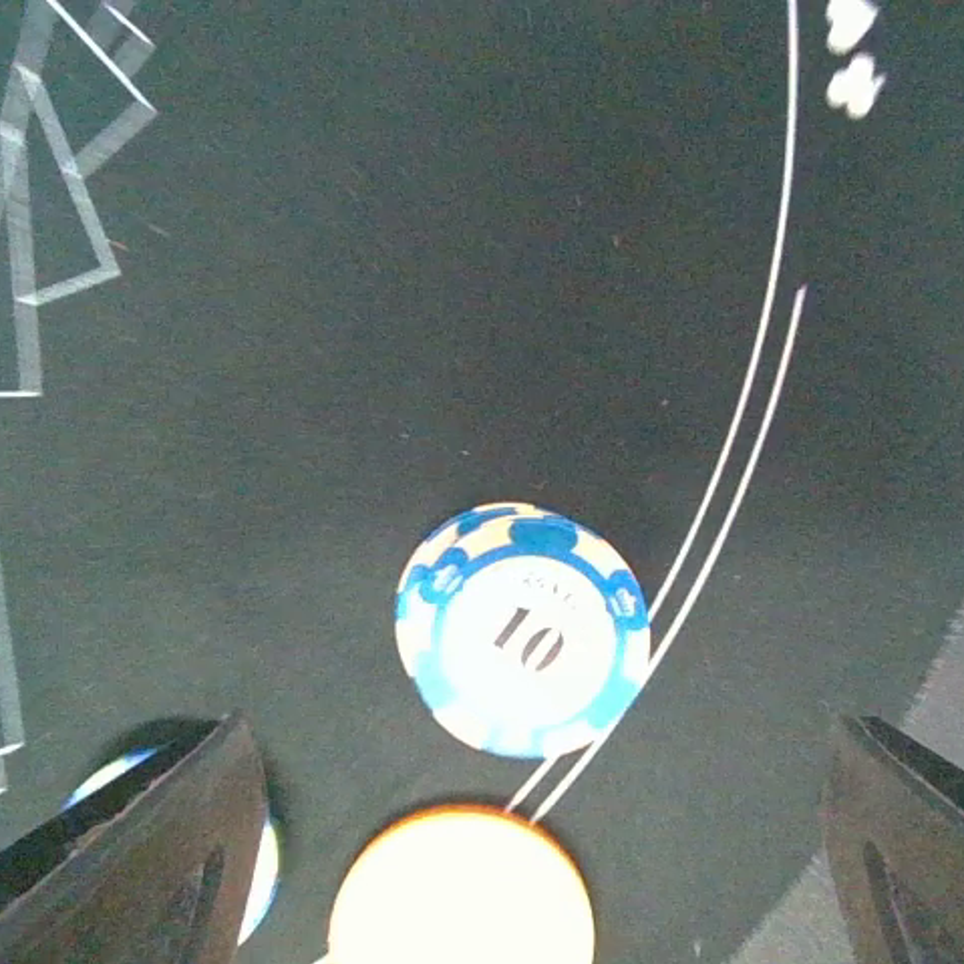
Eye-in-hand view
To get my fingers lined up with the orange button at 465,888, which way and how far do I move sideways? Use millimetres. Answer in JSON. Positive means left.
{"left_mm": 13}
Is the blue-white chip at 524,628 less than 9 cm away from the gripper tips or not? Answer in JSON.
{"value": true}
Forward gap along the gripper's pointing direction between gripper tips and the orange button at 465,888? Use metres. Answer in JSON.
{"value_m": 0.025}
